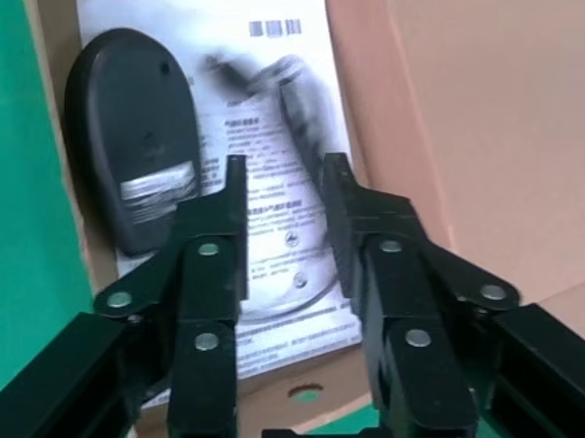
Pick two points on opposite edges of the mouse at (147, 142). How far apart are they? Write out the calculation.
Physical span ~ 6.0 cm
Opposite edges: (70, 159), (198, 131)
Span in pixels = sqrt((198 - 70)**2 + (159 - 131)**2) = 131 px
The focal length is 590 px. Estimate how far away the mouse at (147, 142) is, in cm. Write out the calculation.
Depth = focal length * physical span / span in pixels = 590 * 6.0 / 131 = 27.0 cm
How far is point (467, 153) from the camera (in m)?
0.31
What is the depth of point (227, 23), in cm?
32.1
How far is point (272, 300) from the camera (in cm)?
31.4
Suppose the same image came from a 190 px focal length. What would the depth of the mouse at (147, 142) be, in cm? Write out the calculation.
Depth = focal length * physical span / span in pixels = 190 * 6.0 / 131 = 8.7 cm
